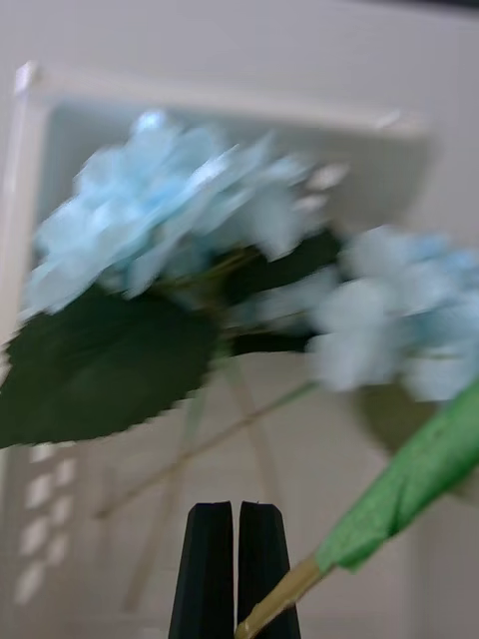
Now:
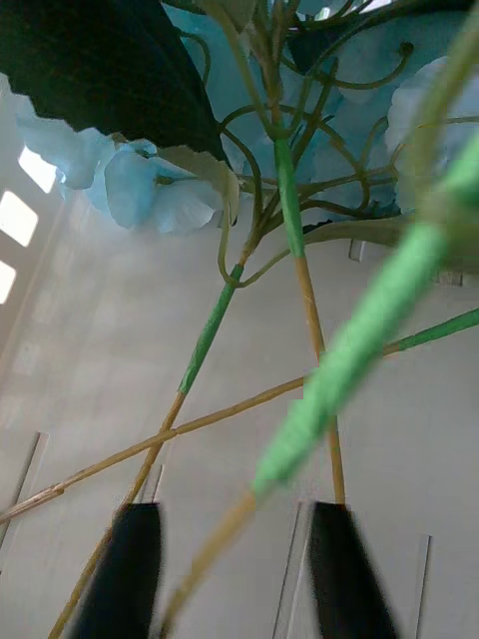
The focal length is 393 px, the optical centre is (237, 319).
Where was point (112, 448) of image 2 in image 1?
[150, 466]
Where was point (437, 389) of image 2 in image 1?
[308, 401]
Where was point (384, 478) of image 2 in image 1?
[287, 450]
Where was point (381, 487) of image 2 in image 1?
[286, 454]
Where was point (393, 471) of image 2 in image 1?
[291, 445]
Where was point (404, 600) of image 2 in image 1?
[302, 501]
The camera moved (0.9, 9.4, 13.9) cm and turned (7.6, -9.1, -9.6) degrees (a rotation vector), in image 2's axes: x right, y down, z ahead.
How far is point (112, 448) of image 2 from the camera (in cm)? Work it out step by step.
Same point in image 1: (150, 466)
Lens distortion: small
Corrected for the turn = (150, 466) rotated by (-7.6, 9.1, 9.6) degrees = (182, 511)
Parallax in x = 182 - 112 = 70 px
Pixels from centre = 182 - 237 = -55 px
Depth = (focal length * move right - pixels from centre * move ahead) / parallax = (393 * 0.9 - (-55) * 13.9) / 70 = (353.7 - (-764.5)) / 70 = 1118.2 / 70 = 16.0 cm
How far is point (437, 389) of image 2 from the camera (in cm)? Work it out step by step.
Same point in image 1: (308, 401)
Lens distortion: small
Corrected for the turn = (308, 401) rotated by (-7.6, 9.1, 9.6) degrees = (358, 479)
Parallax in y = 479 - 389 = 90 px
Pixels from centre = 479 - 319 = 160 px
Depth = (focal length * move down - pixels from centre * move ahead) / parallax = (393 * 9.4 - 160 * 13.9) / 90 = (3694.2 - 2224) / 90 = 1470.2 / 90 = 16.3 cm
